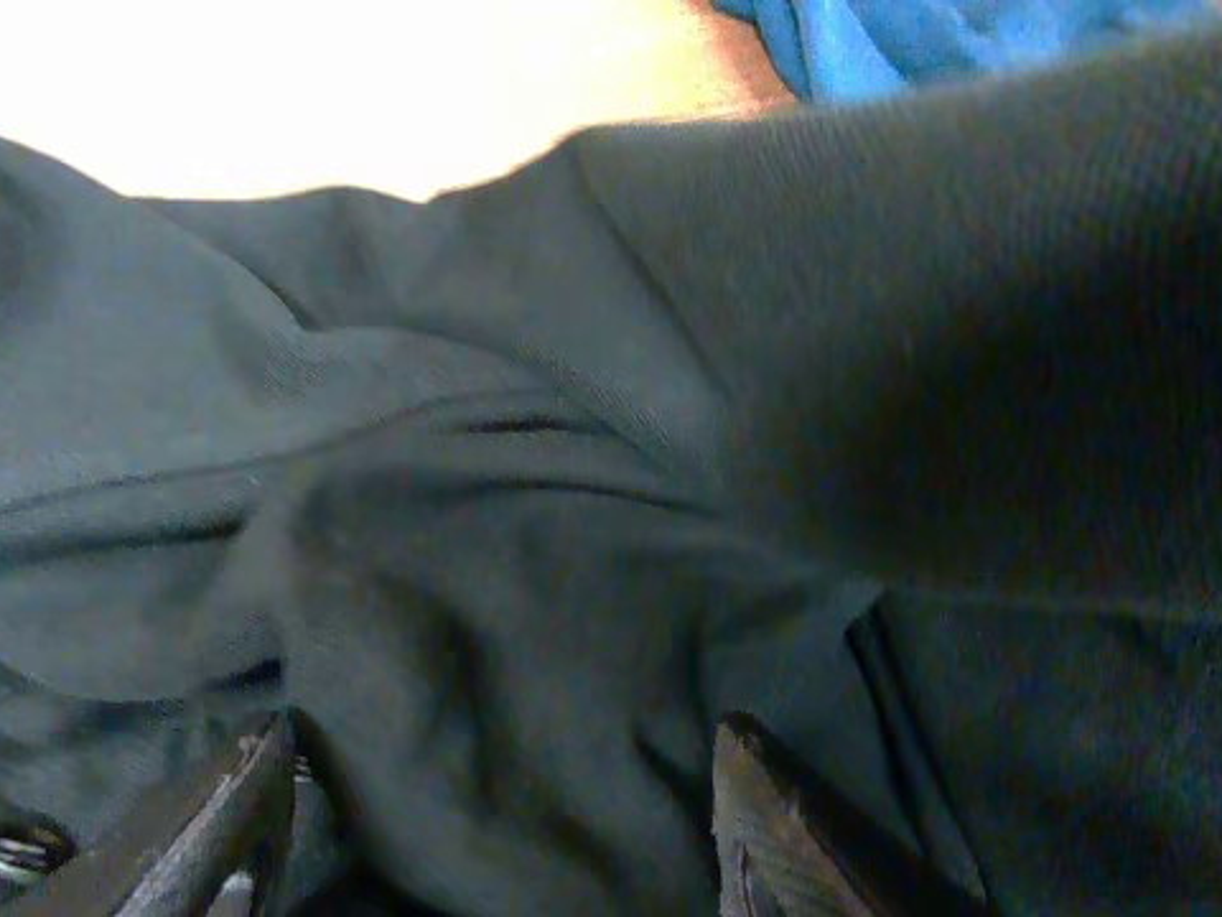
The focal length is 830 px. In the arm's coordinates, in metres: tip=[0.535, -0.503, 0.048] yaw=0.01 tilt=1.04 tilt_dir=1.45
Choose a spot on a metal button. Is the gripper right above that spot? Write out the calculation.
Metal button: pixel (26, 852)
Where the gripper would land: (454, 804)
Error right in the picture ≈ -0.058 m
Error up in the picture ≈ -0.007 m
Picture right, in the arm's axes = (cos(yaw), sin(yaw)) = (cos(0.01), sin(0.01)) = (1.000, 0.010)
Picture up, in the arm's axes = (-sin(yaw), cos(yaw)) = (-0.010, 1.000)
Move = error right × picture right + error up × picture up = -0.058 × (1.000, 0.010) + (-0.007) × (-0.010, 1.000) = (-0.058, -0.008) m
New position = tip + move = (0.535, -0.503) + (-0.058, -0.008) = (0.477, -0.511) m
Distance to move = √((-0.058)² + (-0.008)²) = 0.059 m
Lined up (within 0.02 m)? 0.059 ≥ 0.02, so no
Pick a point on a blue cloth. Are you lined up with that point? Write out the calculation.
Blue cloth: pixel (856, 49)
Where the gripper would land: (454, 804)
Error right in the picture ≈ 0.116 m
Error up in the picture ≈ 0.228 m
Picture right, in the arm's axes = (cos(yaw), sin(yaw)) = (cos(0.01), sin(0.01)) = (1.000, 0.010)
Picture up, in the arm's axes = (-sin(yaw), cos(yaw)) = (-0.010, 1.000)
Move = error right × picture right + error up × picture up = 0.116 × (1.000, 0.010) + 0.228 × (-0.010, 1.000) = (0.114, 0.229) m
New position = tip + move = (0.535, -0.503) + (0.114, 0.229) = (0.649, -0.274) m
Distance to move = √(0.114² + 0.229²) = 0.256 m
Lined up (within 0.02 m)? 0.256 ≥ 0.02, so no
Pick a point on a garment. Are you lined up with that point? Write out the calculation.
Garment: pixel (782, 419)
Where the gripper would land: (454, 804)
Error right in the picture ≈ 0.047 m
Error up in the picture ≈ 0.057 m
Picture right, in the arm's axes = (cos(yaw), sin(yaw)) = (cos(0.01), sin(0.01)) = (1.000, 0.010)
Picture up, in the arm's axes = (-sin(yaw), cos(yaw)) = (-0.010, 1.000)
Move = error right × picture right + error up × picture up = 0.047 × (1.000, 0.010) + 0.057 × (-0.010, 1.000) = (0.046, 0.057) m
New position = tip + move = (0.535, -0.503) + (0.046, 0.057) = (0.581, -0.446) m
Distance to move = √(0.046² + 0.057²) = 0.073 m
Lined up (within 0.02 m)? 0.073 ≥ 0.02, so no
